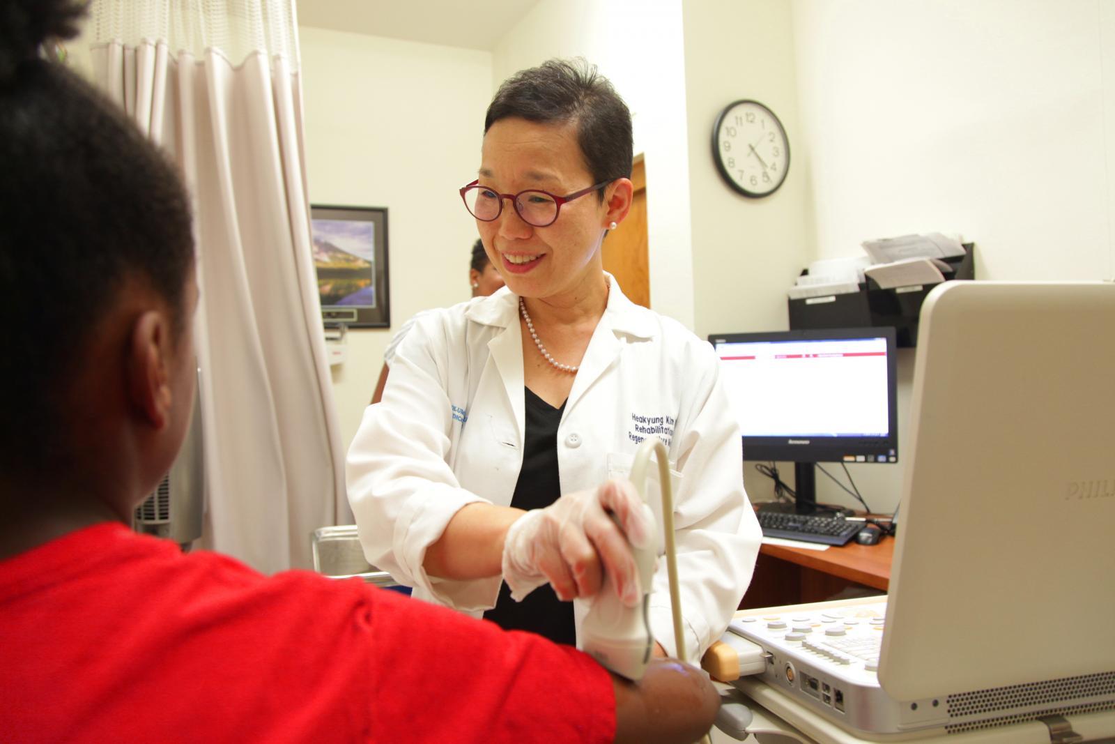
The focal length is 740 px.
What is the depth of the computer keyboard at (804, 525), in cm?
214.8
